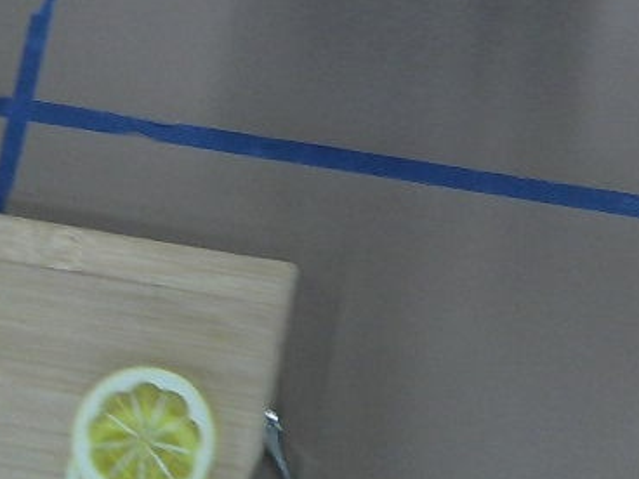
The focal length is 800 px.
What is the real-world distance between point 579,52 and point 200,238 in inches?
7.53

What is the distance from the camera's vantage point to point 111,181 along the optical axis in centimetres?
37.2

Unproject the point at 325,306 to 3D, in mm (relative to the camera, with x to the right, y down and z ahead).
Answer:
(3, 30, 361)

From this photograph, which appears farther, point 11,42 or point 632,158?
point 11,42

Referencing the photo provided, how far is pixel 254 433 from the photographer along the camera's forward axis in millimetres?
346

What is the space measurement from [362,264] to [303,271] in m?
0.027

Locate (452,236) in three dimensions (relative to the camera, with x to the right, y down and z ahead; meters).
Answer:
(0.059, -0.001, 0.357)

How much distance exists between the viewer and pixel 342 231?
36.1cm

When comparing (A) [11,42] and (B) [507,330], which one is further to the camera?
(A) [11,42]

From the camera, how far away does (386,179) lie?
0.360 m

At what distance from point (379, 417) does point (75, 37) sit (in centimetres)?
22.2

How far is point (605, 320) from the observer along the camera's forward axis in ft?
1.146

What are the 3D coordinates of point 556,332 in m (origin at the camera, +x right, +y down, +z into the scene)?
(0.104, 0.041, 0.351)

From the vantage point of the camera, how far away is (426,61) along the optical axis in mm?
360

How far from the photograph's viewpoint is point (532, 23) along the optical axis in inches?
14.00

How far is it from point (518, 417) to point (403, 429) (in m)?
0.050

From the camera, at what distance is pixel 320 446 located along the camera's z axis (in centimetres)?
35.9

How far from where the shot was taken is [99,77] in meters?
0.374

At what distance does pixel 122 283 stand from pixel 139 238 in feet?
0.067

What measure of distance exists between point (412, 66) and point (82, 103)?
0.501 feet

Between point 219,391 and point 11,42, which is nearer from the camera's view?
point 219,391
